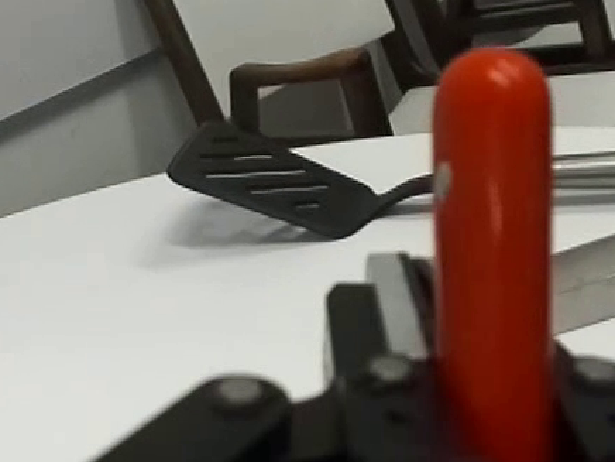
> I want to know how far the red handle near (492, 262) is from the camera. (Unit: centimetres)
11.9cm.
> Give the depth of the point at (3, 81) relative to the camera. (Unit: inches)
58.5in.
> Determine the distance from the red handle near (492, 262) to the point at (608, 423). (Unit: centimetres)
2.2cm.
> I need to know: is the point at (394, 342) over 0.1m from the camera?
Yes.
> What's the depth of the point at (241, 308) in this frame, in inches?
20.2in.
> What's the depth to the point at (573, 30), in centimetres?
181.3cm.
